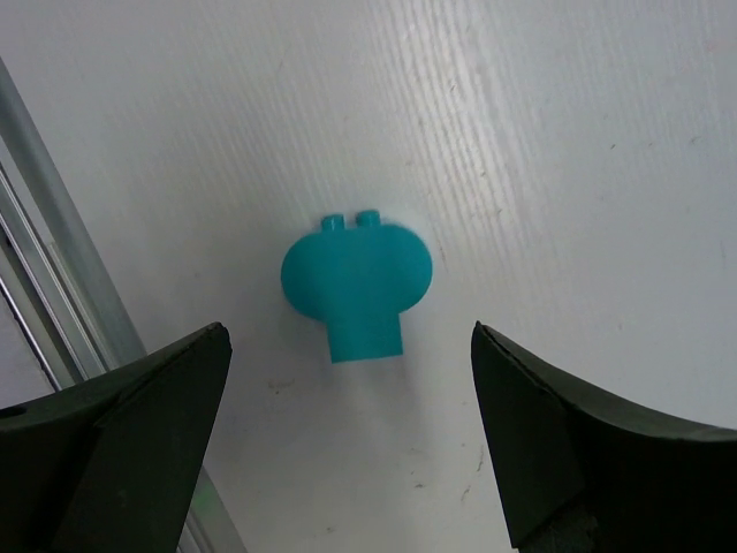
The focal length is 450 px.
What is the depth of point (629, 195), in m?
0.213
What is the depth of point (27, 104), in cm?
20.0
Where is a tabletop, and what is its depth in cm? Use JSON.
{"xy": [553, 138], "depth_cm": 20.7}
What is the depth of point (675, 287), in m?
0.224
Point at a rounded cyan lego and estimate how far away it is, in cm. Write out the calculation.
Position in the image: (357, 280)
Endpoints: (315, 319), (423, 242)
Size in pixels = √((423 − 315)² + (319 − 242)²) = 133 px
Physical size ≈ 5.5 cm
Distance from the camera = focal length × physical size / size in pixels = 450 × 5.5 / 133 = 18.6 cm
